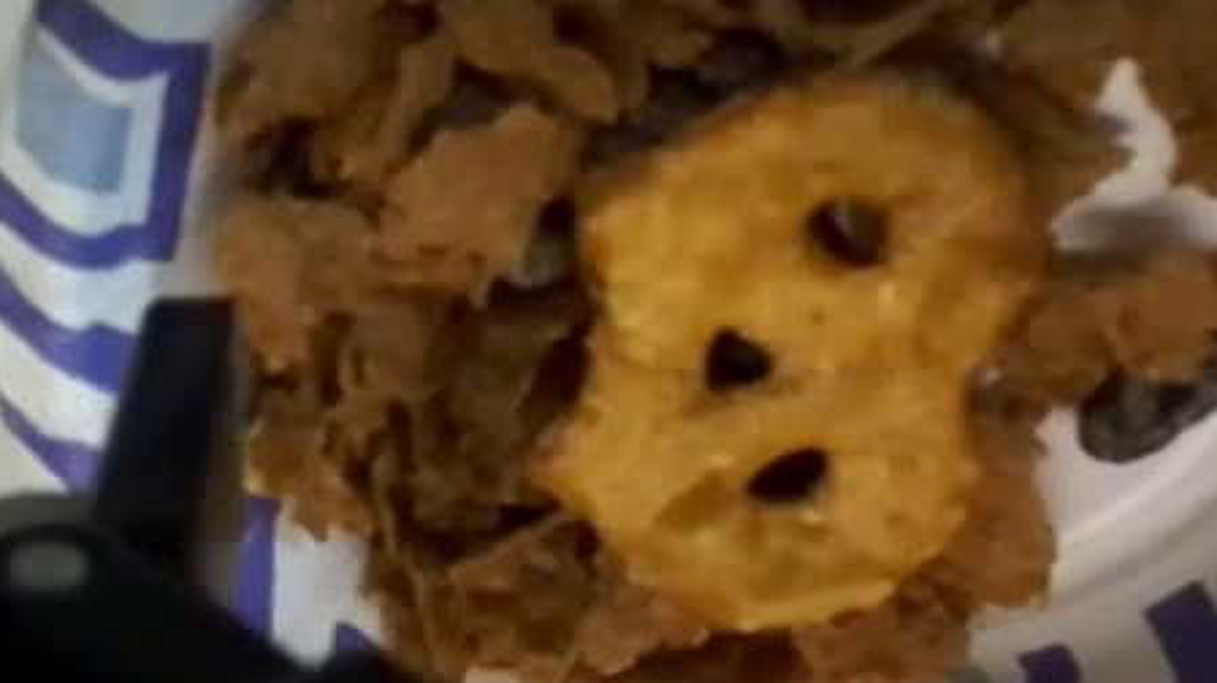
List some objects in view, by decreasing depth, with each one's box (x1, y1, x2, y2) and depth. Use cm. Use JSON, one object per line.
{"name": "dark raisin", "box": [805, 201, 889, 268], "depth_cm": 18.8}
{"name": "brown cereal flake", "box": [374, 103, 580, 293], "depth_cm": 18.3}
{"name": "brown cereal flake", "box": [309, 30, 458, 195], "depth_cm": 18.0}

